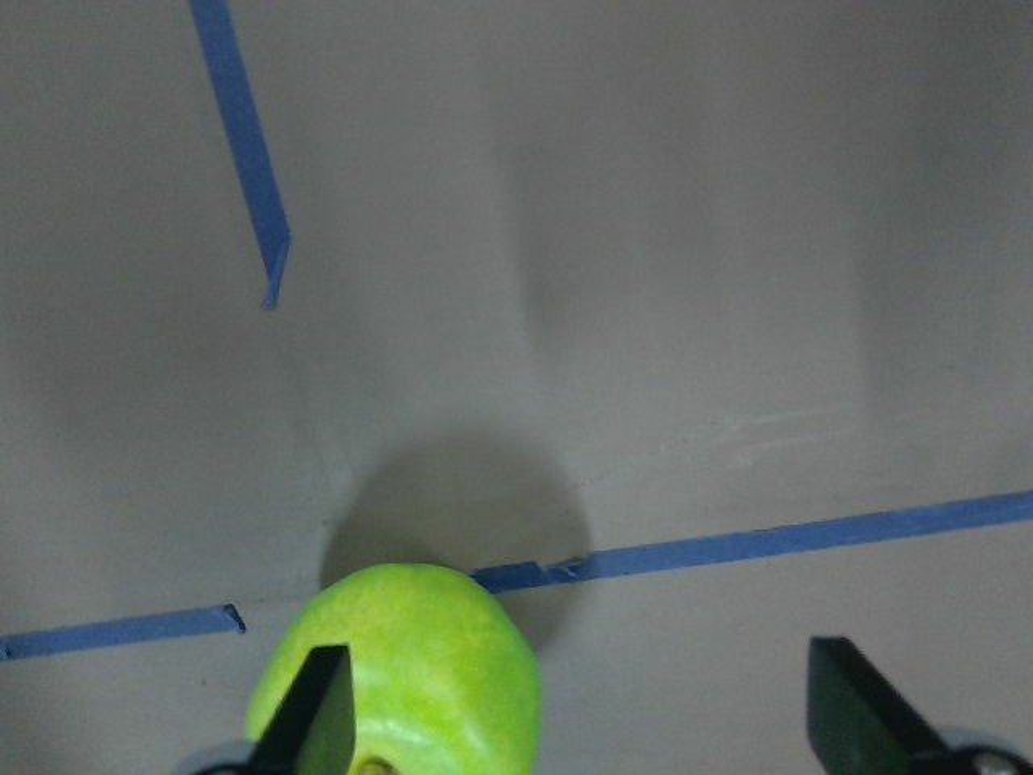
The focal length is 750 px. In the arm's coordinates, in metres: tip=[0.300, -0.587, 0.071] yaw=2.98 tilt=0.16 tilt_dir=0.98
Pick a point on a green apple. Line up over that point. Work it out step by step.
Green apple: pixel (446, 678)
Going straight down, the gripper lands at: (573, 514)
Error right in the image ≈ -0.031 m
Error up in the image ≈ -0.019 m
Image right, in the arm's axes = (cos(yaw), sin(yaw)) = (cos(2.98), sin(2.98)) = (-0.987, 0.161)
Image up, in the arm's axes = (-sin(yaw), cos(yaw)) = (-0.161, -0.987)
Move = error right × image right + error up × image up = -0.031 × (-0.987, 0.161) + (-0.019) × (-0.161, -0.987) = (0.034, 0.014) m
New position = tip + move = (0.300, -0.587) + (0.034, 0.014) = (0.334, -0.573) m
Length of the move = √(0.034² + 0.014²) = 0.037 m
Already lined up (within 0.02 m)? 0.037 ≥ 0.02, so no
